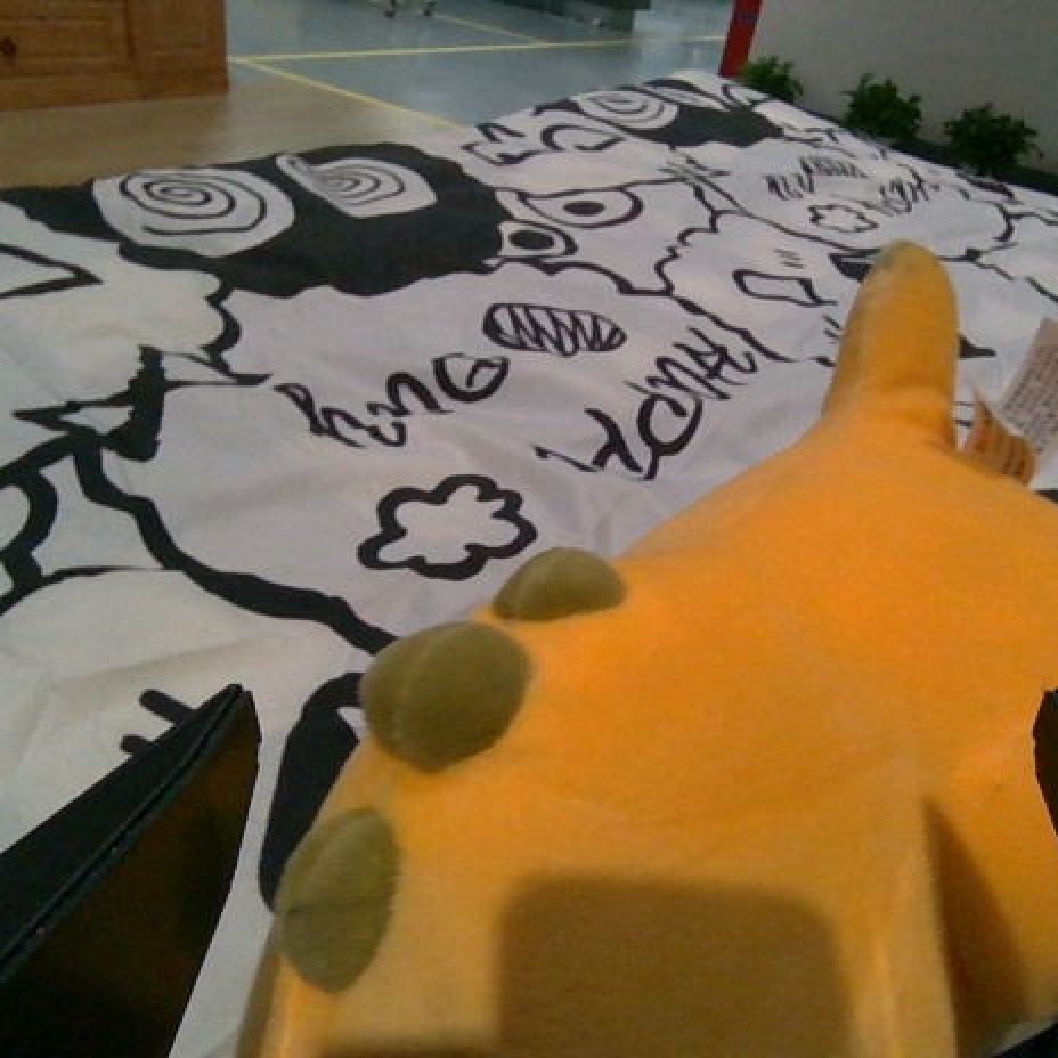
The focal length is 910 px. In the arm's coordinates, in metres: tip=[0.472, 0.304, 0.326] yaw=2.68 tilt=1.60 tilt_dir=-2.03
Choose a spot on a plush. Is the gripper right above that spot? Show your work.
Plush: at (796, 717)
Going straight down, the gripper lands at: (607, 849)
Error right in the picture ≈ 0.028 m
Error up in the picture ≈ 0.026 m
Picture right, in the arm's axes = (cos(yaw), sin(yaw)) = (cos(2.68), sin(2.68)) = (-0.895, 0.445)
Picture up, in the arm's axes = (-sin(yaw), cos(yaw)) = (-0.445, -0.895)
Move = error right × picture right + error up × picture up = 0.028 × (-0.895, 0.445) + 0.026 × (-0.445, -0.895) = (-0.037, -0.011) m
Goal = tip + move = (0.472, 0.304) + (-0.037, -0.011) = (0.435, 0.293) m
Length of the move = √((-0.037)² + (-0.011)²) = 0.039 m
Lined up (within 0.02 m)? 0.039 ≥ 0.02, so no
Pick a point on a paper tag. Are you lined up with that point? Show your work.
Paper tag: at (1043, 400)
Going straight down, the gripper lands at: (607, 849)
Error right in the picture ≈ 0.112 m
Error up in the picture ≈ 0.136 m
Picture right, in the arm's axes = (cos(yaw), sin(yaw)) = (cos(2.68), sin(2.68)) = (-0.895, 0.445)
Picture up, in the arm's axes = (-sin(yaw), cos(yaw)) = (-0.445, -0.895)
Move = error right × picture right + error up × picture up = 0.112 × (-0.895, 0.445) + 0.136 × (-0.445, -0.895) = (-0.161, -0.072) m
Goal = tip + move = (0.472, 0.304) + (-0.161, -0.072) = (0.311, 0.232) m
Length of the move = √((-0.161)² + (-0.072)²) = 0.176 m
Lined up (within 0.02 m)? 0.176 ≥ 0.02, so no
